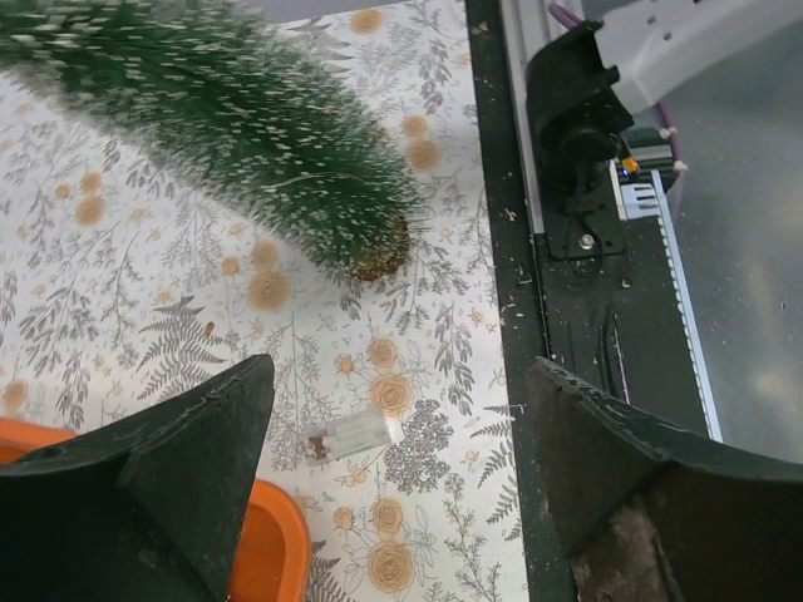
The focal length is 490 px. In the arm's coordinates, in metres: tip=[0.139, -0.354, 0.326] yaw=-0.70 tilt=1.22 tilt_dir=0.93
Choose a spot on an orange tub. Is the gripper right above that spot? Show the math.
Orange tub: at (285, 551)
Going straight down, the gripper lands at: (455, 446)
Gap right in the picture ≈ -0.112 m
Gap up in the picture ≈ -0.077 m
Picture right, in the arm's axes = (cos(yaw), sin(yaw)) = (cos(-0.70), sin(-0.70)) = (0.765, -0.644)
Picture up, in the arm's axes = (-sin(yaw), cos(yaw)) = (0.644, 0.765)
Move = gap right × picture right + gap up × picture up = -0.112 × (0.765, -0.644) + (-0.077) × (0.644, 0.765) = (-0.135, 0.013) m
New position = tip + move = (0.139, -0.354) + (-0.135, 0.013) = (0.004, -0.341) m
Length of the move = √((-0.135)² + 0.013²) = 0.136 m
Lined up (within 0.02 m)? 0.136 ≥ 0.02, so no
